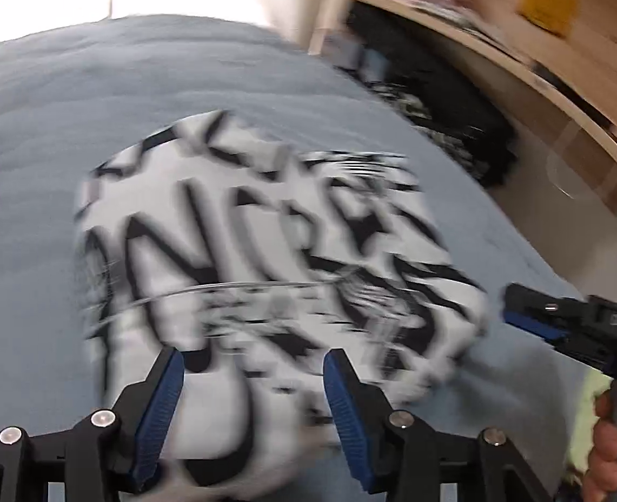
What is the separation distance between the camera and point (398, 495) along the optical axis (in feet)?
0.183

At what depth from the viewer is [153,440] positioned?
75 millimetres

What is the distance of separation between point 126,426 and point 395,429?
0.071 m

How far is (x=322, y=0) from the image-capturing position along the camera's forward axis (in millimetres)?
1216

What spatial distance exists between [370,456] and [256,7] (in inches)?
63.01

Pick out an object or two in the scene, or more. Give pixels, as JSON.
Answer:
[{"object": "black-and-white garment", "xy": [264, 269]}]

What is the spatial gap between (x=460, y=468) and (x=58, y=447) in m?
0.103

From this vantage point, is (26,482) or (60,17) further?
(60,17)

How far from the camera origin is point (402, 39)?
3.583ft

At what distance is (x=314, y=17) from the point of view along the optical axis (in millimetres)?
1260

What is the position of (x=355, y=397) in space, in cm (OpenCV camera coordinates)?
(1.5, 4.3, 9.3)

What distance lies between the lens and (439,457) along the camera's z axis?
6.7cm

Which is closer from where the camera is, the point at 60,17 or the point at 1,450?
the point at 1,450

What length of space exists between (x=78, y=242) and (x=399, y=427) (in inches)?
11.98

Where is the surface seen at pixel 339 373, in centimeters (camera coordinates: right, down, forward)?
(1.2, 4.1, 10.8)

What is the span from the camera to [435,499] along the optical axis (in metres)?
0.053

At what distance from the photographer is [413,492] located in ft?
0.183

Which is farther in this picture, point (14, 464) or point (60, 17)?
point (60, 17)
